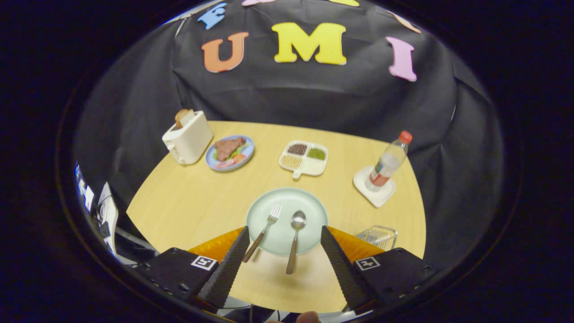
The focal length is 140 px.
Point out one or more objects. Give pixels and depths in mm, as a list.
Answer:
- fork [264, 230]: 302 mm
- bottle [388, 162]: 311 mm
- white coaster [378, 197]: 373 mm
- spoon [294, 237]: 300 mm
- pale green plate [287, 204]: 372 mm
- cream toaster [187, 137]: 397 mm

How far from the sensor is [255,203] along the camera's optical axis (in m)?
0.351

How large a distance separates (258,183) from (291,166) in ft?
0.404

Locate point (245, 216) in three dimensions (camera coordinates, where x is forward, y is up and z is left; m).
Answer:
(0.345, -0.157, 0.120)

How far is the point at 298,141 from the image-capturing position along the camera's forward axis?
585mm

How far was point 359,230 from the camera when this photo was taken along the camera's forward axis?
30.5 cm

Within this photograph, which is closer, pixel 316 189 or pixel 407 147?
pixel 407 147

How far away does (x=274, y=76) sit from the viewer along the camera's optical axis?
58.0cm

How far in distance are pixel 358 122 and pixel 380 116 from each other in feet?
0.419

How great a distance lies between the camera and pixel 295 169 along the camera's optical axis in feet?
1.515

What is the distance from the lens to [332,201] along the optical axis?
0.383 meters

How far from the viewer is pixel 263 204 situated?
364 millimetres

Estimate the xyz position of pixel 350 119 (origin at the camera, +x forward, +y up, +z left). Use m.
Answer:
(0.675, 0.266, -0.309)

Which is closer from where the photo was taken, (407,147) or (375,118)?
(407,147)

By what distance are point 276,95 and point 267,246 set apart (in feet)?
2.386

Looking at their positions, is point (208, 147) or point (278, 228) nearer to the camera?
point (278, 228)

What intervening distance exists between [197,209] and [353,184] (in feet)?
1.612

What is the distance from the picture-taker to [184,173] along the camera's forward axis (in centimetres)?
44.7
